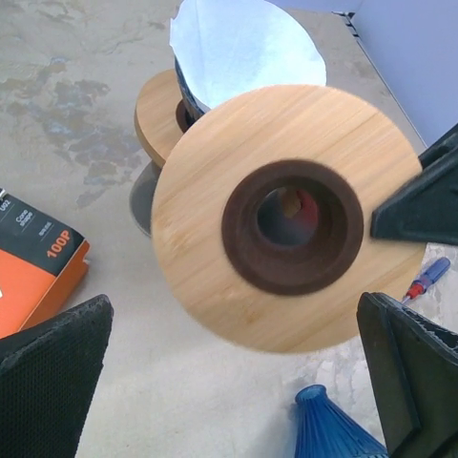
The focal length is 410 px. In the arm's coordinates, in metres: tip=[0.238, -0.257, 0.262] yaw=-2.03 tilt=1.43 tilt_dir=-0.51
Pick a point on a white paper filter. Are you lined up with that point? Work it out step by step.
White paper filter: pixel (244, 50)
Spot straight below the gripper: (207, 335)
Gap right in the image ≈ 0.004 m
Gap up in the image ≈ 0.190 m
Image right, in the arm's axes = (cos(yaw), sin(yaw)) = (cos(-2.03), sin(-2.03)) = (-0.443, -0.896)
Image up, in the arm's axes = (-sin(yaw), cos(yaw)) = (0.896, -0.443)
Move = gap right × image right + gap up × image up = 0.004 × (-0.443, -0.896) + 0.190 × (0.896, -0.443) = (0.168, -0.088) m
Goal = tip + move = (0.238, -0.257) + (0.168, -0.088) = (0.406, -0.345) m
Length of the move = √(0.168² + (-0.088)²) = 0.190 m
Lined up (within 0.02 m)? 0.190 ≥ 0.02, so no
